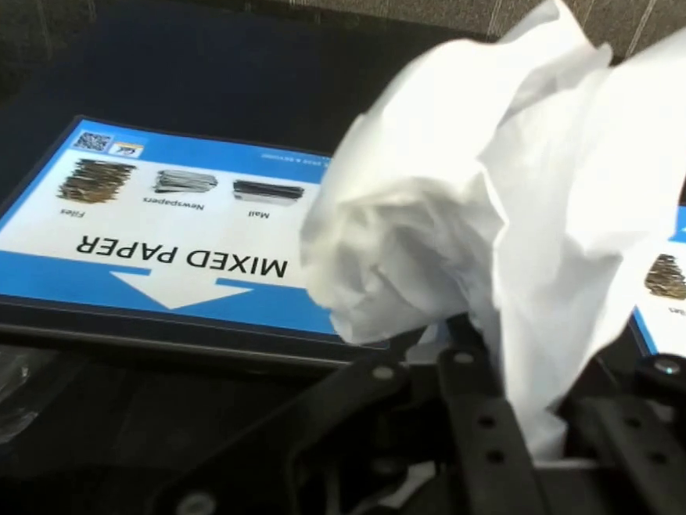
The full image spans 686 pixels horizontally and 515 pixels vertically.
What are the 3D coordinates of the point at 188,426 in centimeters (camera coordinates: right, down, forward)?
(-18.8, 20.6, 71.5)

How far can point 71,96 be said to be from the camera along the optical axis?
57.2 cm

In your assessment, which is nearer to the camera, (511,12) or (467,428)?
(467,428)

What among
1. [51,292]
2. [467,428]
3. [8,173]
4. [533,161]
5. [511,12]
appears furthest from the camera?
[511,12]

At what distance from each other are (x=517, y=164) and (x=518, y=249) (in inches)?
0.73

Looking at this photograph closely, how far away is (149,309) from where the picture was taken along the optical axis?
14.95 inches

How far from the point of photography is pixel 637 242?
0.118 metres

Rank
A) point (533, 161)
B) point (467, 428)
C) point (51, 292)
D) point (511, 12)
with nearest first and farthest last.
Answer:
point (467, 428) → point (533, 161) → point (51, 292) → point (511, 12)

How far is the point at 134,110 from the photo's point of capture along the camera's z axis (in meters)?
0.566

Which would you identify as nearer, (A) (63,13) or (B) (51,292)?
(B) (51,292)

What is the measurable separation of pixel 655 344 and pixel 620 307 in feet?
1.115

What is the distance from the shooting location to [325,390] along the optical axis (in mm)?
114

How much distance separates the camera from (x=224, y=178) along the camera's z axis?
1.638 ft

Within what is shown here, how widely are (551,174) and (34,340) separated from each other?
0.346 m

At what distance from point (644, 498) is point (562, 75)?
0.094m

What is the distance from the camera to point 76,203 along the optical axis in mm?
450

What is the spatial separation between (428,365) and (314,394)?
2.8 cm

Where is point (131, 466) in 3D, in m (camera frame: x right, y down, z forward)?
(-0.241, 0.240, 0.675)

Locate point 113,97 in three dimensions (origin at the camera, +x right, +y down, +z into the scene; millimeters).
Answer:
(-226, -158, 579)

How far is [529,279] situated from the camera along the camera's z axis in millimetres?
124

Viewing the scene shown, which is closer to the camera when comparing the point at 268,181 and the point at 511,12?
the point at 268,181

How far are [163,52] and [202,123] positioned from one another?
6.71 inches

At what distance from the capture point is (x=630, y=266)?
0.385ft
